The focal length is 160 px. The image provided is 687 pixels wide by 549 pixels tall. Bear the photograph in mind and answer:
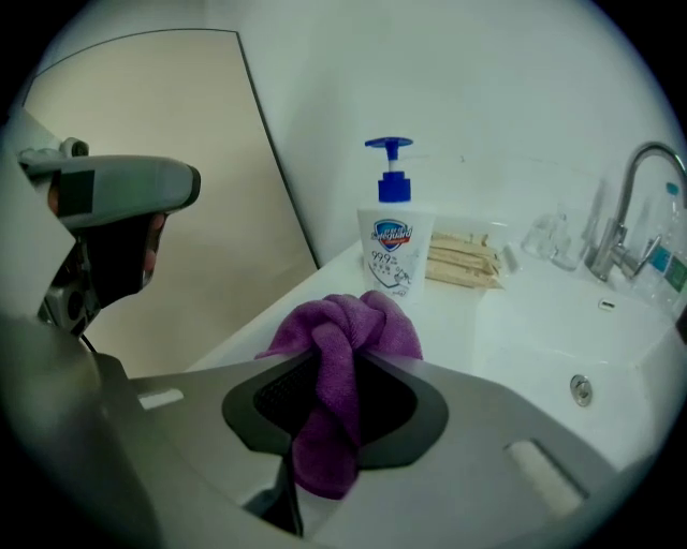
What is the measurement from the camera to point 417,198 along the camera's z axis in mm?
332

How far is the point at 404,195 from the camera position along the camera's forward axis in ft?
0.44

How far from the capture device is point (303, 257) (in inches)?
23.28

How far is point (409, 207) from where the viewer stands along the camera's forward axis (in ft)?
0.43

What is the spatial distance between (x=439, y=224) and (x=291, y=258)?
469mm

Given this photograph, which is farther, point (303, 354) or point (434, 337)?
point (434, 337)

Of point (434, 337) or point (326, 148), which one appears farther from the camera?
point (326, 148)

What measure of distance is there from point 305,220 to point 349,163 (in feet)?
0.90

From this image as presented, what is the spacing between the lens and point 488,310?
15.4cm

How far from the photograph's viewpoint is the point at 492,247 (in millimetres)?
240

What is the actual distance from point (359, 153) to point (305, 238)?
0.35 m

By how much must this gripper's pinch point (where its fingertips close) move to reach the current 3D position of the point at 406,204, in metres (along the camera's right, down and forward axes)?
(0.063, -0.114, 0.028)

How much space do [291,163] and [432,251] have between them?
51.4cm

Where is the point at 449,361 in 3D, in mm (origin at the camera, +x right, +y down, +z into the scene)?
(97, 83, 123)

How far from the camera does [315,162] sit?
0.43m

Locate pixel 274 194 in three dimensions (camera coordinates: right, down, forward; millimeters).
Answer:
(-234, -260, 491)

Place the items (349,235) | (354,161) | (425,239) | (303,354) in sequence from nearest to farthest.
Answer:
(303,354), (425,239), (354,161), (349,235)

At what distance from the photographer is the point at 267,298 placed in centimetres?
52.1

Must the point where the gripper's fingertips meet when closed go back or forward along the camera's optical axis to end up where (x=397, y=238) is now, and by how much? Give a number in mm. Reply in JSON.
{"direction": "forward", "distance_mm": 40}

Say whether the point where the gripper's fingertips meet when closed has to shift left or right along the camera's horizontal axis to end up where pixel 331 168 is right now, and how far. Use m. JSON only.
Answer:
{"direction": "left", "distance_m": 0.029}

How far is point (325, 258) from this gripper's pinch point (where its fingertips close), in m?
0.54

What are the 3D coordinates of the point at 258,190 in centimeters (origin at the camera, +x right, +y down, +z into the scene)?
(-27.6, -26.3, 45.5)

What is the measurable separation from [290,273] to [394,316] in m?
0.51

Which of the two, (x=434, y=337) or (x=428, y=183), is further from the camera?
(x=428, y=183)

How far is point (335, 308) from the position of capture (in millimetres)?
105

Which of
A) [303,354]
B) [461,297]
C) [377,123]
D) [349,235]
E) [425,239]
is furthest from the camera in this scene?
[349,235]

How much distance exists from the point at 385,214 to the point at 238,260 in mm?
474
